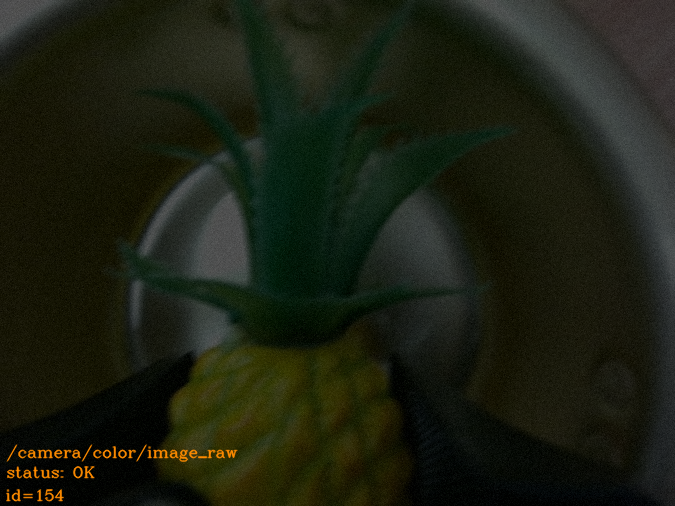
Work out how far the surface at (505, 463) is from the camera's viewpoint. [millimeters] 58
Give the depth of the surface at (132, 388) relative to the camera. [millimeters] 88
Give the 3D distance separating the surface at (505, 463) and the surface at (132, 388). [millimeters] 75
